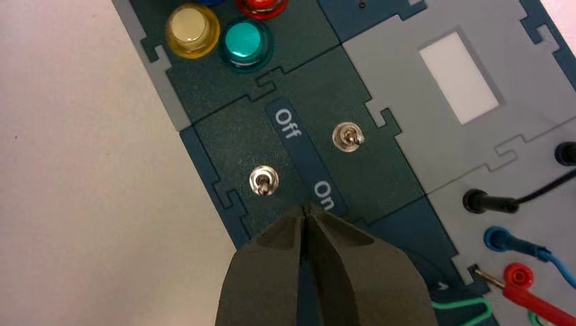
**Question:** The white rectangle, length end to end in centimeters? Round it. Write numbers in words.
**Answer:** five centimetres

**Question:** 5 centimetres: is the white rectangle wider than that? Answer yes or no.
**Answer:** no

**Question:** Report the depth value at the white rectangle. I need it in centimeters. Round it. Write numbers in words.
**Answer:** sixteen centimetres

